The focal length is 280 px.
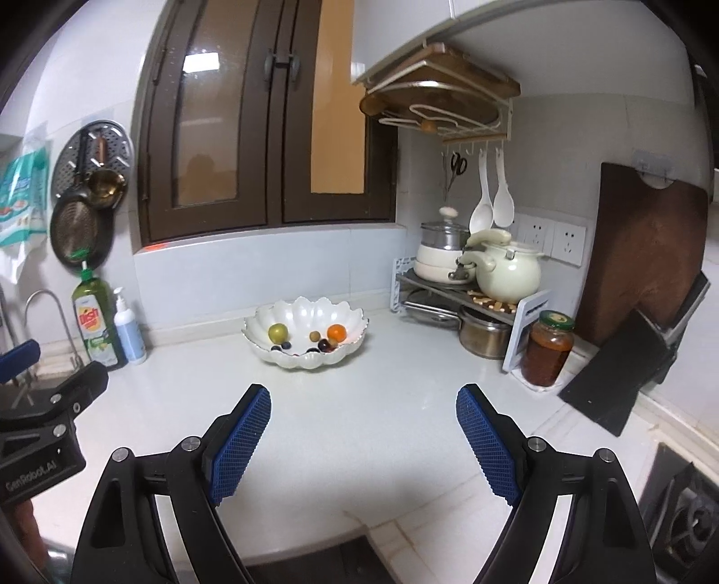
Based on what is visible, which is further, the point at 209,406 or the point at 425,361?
the point at 425,361

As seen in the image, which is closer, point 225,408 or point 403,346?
point 225,408

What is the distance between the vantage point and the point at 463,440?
0.377 metres

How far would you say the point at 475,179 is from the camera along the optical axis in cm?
60.4

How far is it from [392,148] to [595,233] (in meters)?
0.632

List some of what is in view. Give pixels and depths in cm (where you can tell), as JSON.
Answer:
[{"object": "cutting board", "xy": [647, 251]}, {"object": "kettle", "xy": [505, 269], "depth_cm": 52.4}, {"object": "sauce jar", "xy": [548, 348], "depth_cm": 45.0}]

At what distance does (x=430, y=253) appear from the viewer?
2.209 ft

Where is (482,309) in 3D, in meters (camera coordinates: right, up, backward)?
(0.253, -0.003, -0.552)

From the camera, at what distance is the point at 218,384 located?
482 millimetres

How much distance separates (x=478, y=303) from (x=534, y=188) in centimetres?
33.5

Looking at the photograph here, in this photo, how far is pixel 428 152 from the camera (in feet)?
2.443

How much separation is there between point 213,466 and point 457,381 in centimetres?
52.3

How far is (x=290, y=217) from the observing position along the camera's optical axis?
0.718 meters

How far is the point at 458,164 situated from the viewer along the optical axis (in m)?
0.636

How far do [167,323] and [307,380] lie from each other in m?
0.426

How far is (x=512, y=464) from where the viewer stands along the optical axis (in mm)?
64

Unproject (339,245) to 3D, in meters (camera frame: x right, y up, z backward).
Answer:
(-0.064, 0.171, -0.743)

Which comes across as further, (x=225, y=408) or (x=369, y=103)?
(x=369, y=103)
